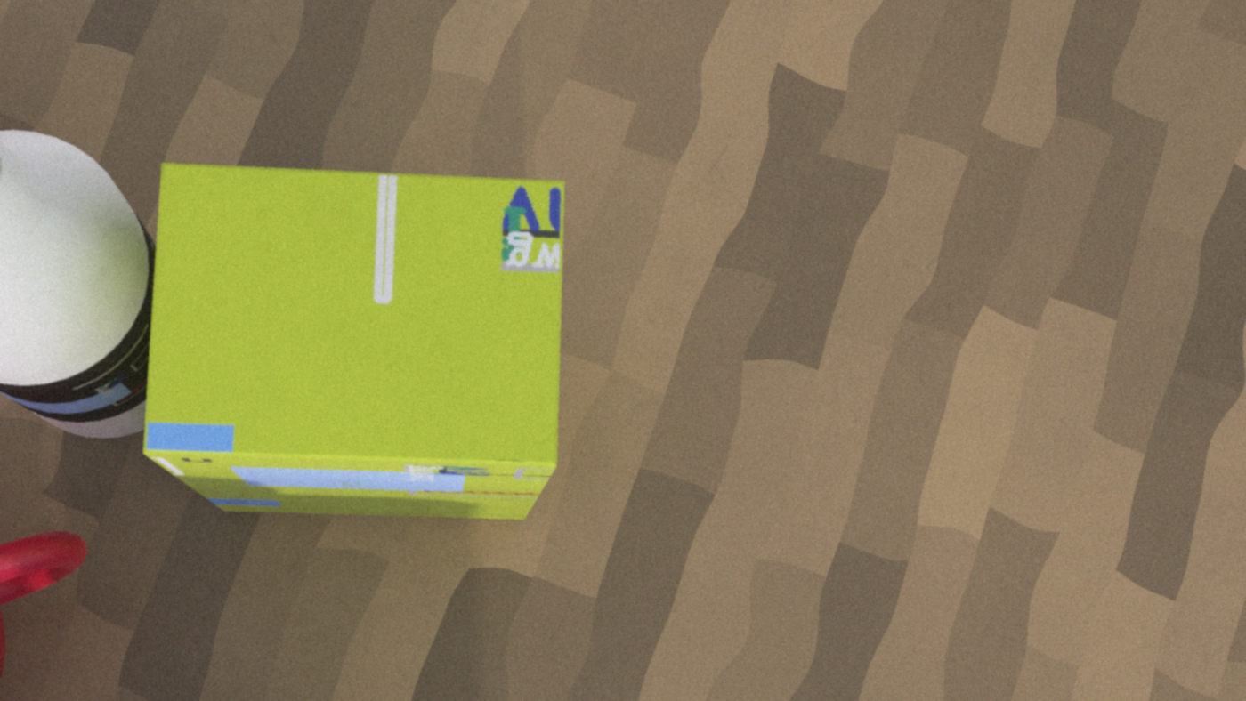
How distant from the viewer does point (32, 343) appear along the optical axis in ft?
1.467

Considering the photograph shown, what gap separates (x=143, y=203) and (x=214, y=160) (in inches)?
1.03

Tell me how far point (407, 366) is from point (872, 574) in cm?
22.6

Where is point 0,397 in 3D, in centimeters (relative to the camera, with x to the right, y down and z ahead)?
(-19.4, 1.5, 59.0)

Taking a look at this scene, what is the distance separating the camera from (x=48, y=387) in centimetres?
48.4

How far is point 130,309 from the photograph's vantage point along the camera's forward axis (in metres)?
0.474

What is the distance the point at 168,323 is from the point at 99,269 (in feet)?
0.095

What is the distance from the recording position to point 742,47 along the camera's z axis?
2.073 feet

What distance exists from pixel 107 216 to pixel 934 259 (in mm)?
285

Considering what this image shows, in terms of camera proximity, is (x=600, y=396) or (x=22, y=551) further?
(x=600, y=396)

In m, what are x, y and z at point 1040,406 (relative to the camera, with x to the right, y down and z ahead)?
(0.137, 0.018, 0.622)

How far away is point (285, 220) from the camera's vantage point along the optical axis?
43.9cm

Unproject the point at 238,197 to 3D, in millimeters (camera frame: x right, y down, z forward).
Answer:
(-89, -35, 438)

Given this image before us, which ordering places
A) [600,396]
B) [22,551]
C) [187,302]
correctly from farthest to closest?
[600,396] → [22,551] → [187,302]

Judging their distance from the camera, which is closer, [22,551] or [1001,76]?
[22,551]

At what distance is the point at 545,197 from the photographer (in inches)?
17.53

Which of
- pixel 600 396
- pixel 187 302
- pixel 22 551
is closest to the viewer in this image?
pixel 187 302

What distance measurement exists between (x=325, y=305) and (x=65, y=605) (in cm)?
19.9

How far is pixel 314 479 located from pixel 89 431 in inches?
4.94

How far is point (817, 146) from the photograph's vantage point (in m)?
0.629

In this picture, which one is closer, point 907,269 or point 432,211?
point 432,211

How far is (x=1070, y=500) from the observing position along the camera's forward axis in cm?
61.8

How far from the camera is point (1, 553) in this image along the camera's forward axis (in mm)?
508
